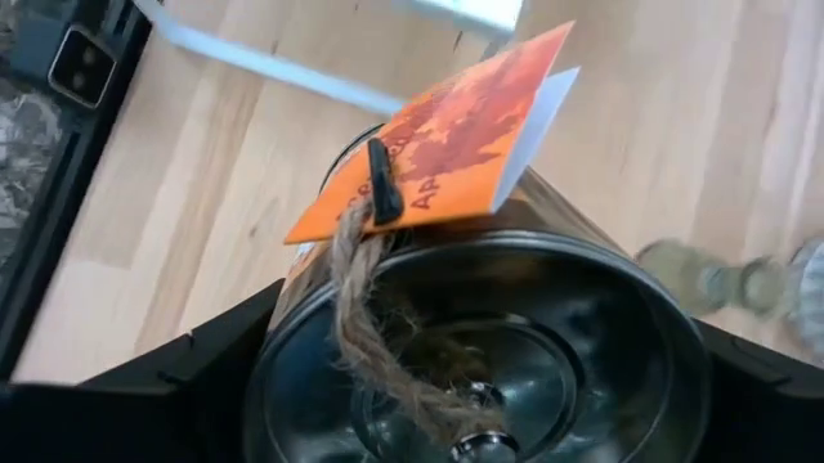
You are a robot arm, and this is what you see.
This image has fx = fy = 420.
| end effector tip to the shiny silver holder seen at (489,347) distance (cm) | 3.4 |
